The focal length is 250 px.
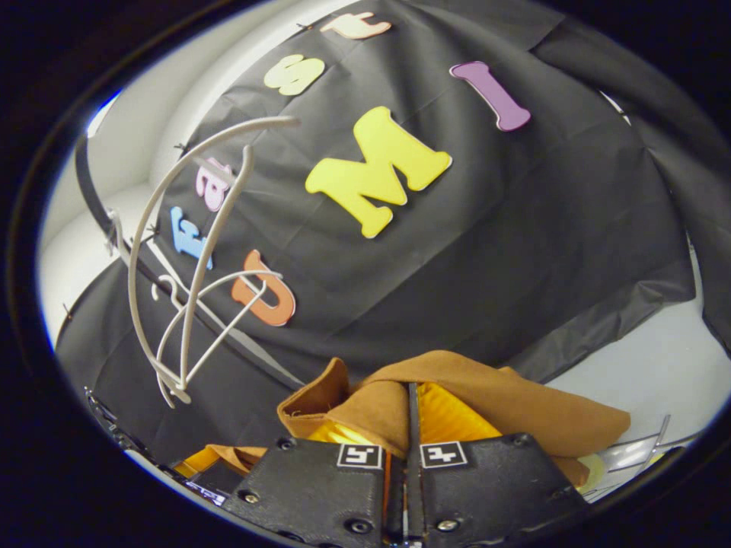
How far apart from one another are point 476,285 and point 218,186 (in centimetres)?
100.0

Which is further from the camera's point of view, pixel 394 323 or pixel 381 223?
pixel 394 323

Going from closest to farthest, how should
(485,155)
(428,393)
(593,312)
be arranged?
(428,393)
(485,155)
(593,312)

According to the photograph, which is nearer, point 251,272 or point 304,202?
point 304,202

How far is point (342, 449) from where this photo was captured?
0.200 feet

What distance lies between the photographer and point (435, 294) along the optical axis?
71.5 cm

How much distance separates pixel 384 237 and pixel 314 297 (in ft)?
1.142

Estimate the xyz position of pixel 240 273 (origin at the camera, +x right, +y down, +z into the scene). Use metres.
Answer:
(-0.493, -0.004, 0.867)

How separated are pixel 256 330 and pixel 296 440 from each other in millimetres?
1031

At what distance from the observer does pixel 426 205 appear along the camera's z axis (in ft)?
2.027

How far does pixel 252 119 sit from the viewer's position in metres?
0.645

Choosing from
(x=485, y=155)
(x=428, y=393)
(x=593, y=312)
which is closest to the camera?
(x=428, y=393)

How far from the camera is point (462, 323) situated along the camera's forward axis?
0.742m

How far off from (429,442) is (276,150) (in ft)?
2.835

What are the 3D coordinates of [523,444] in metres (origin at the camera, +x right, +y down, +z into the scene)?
(0.050, 0.066, 0.048)

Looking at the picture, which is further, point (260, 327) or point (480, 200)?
point (260, 327)

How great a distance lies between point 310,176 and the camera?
0.665 meters

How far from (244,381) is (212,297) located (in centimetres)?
47.3

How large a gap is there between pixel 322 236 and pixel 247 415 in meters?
0.876

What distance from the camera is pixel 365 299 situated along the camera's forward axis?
78.4 centimetres

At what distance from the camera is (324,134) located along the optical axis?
2.008ft

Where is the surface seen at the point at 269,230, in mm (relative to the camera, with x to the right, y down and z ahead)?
(-335, -169, 784)

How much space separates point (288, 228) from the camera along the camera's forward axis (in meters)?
0.764
